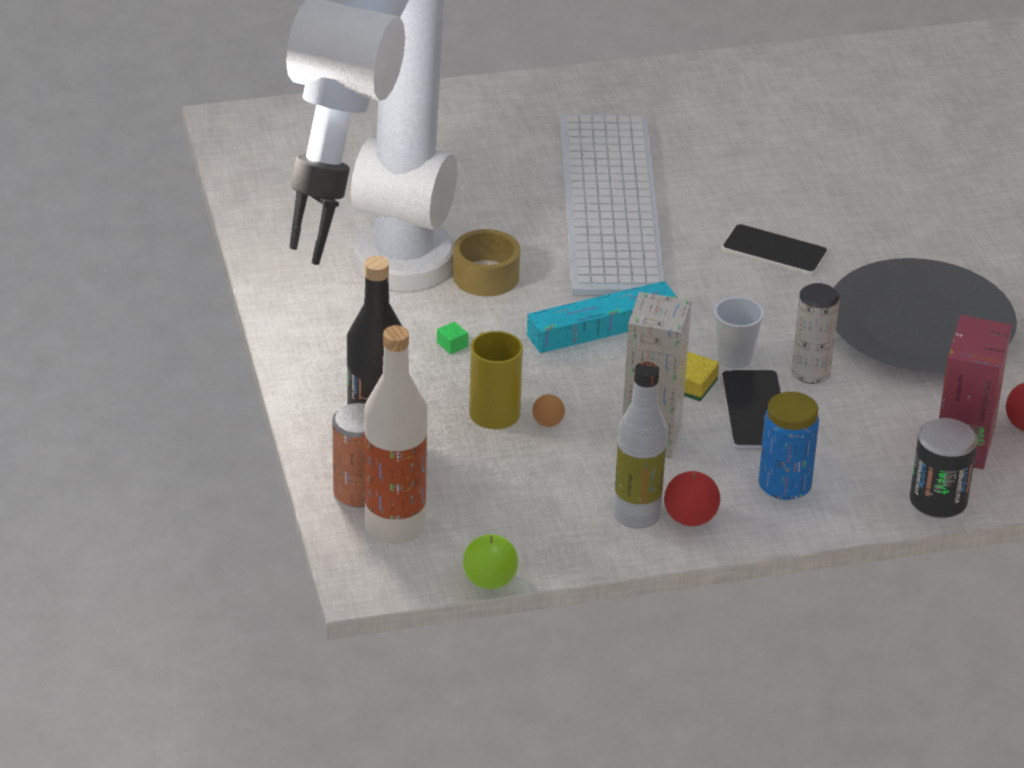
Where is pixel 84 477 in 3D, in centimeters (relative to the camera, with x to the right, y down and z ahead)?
(-73.9, 16.2, 522.8)

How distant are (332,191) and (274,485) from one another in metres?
1.53

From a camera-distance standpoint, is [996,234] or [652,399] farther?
[996,234]

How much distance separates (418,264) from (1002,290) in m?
0.81

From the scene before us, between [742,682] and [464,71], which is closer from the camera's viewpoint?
[742,682]

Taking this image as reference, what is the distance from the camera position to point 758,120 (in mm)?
4528

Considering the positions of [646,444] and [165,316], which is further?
[165,316]

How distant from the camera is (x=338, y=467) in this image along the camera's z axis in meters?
3.78

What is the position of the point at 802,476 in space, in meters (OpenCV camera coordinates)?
(0.367, 0.117, 3.817)

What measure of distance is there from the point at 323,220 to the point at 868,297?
33.07 inches

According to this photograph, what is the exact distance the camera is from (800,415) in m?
3.77

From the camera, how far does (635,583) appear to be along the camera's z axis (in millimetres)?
3723

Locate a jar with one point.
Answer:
(789, 445)

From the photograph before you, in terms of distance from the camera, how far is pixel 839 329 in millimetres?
4092

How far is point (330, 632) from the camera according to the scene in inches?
143.79

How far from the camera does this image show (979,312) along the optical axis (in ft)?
13.62

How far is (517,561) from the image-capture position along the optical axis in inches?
144.92

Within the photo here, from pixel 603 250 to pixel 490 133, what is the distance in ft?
1.15
